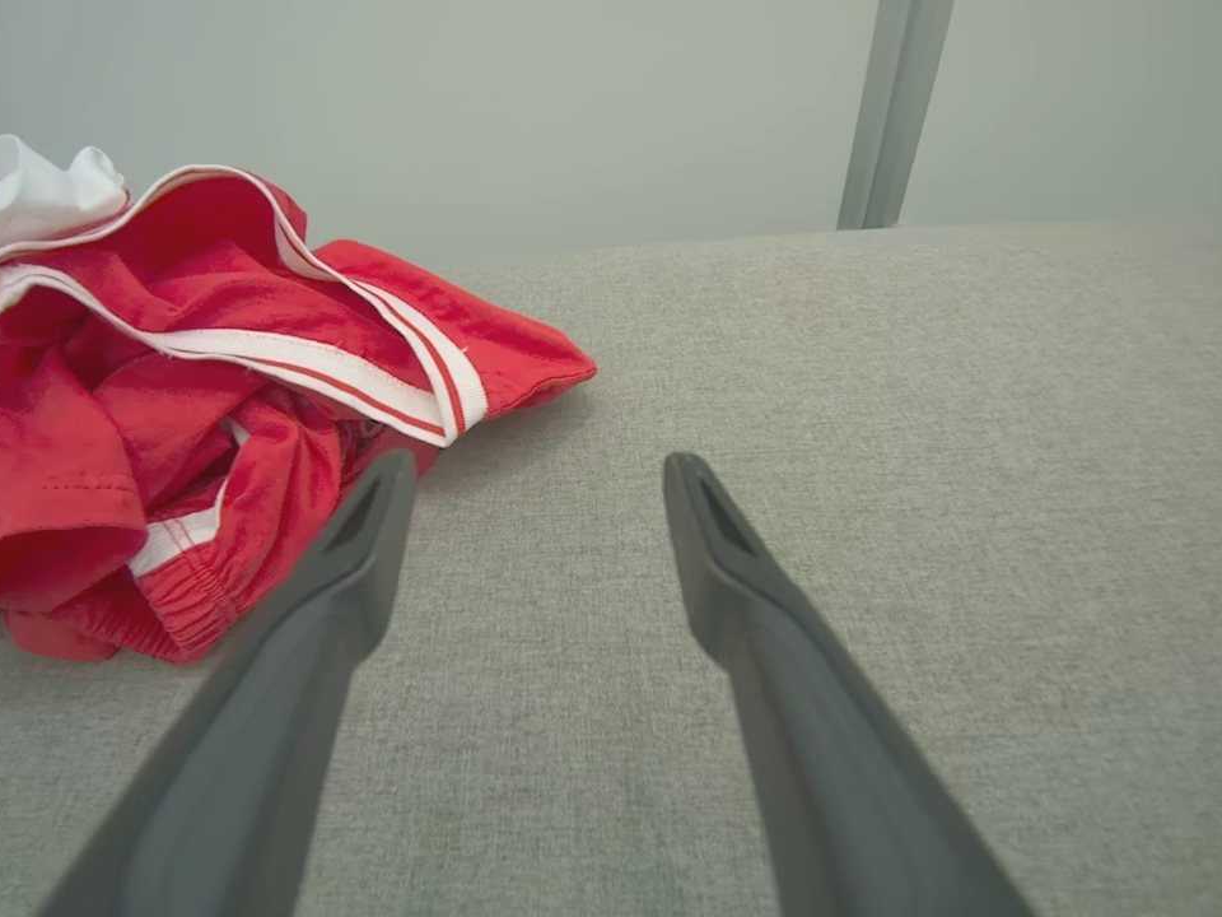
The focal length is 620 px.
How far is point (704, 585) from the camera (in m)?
0.085
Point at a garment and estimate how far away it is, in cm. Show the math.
Position in the image: (195, 364)
Edges: (198, 657), (236, 169)
Span in the image = √((236 - 198)² + (657 - 169)²) = 489 px
Actual span ≈ 16.0 cm
Depth = focal length × actual span / span in the image = 620 × 16.0 / 489 = 20.3 cm
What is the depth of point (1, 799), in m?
0.172
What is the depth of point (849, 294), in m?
0.319
